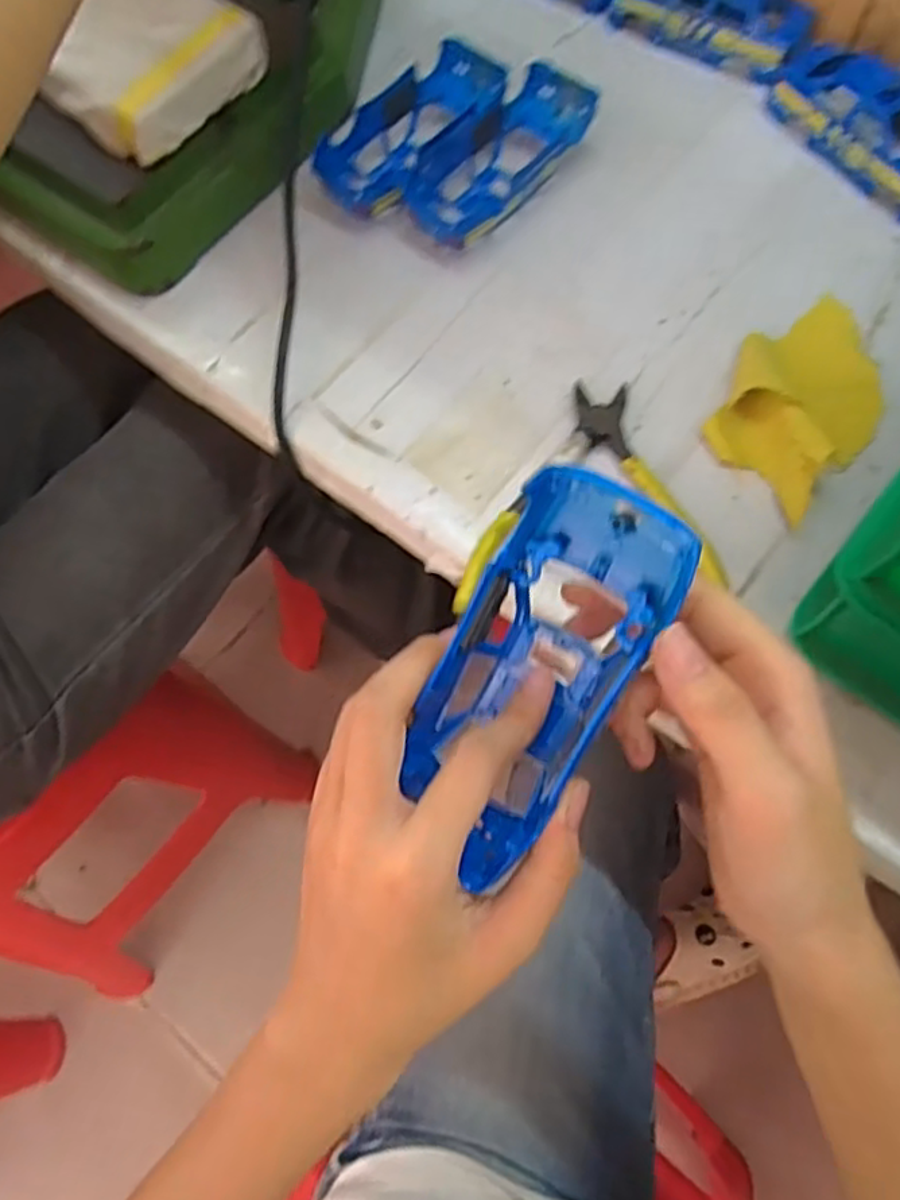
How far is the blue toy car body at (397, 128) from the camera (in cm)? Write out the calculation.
Opposite edges: (335, 201), (482, 53)
Actual size ≈ 12.7 cm
Apparent size = √((482 − 335)² + (201 − 53)²) = 209 px
Focal length ≈ 820 px
Distance = focal length × actual size ÷ apparent size = 820 × 12.7 ÷ 209 = 49.8 cm
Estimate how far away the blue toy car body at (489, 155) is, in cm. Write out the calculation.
Opposite edges: (424, 232), (577, 80)
Actual size ≈ 12.8 cm
Apparent size = √((577 − 424)² + (232 − 80)²) = 216 px
Distance = focal length × actual size ÷ apparent size = 820 × 12.8 ÷ 216 = 48.6 cm
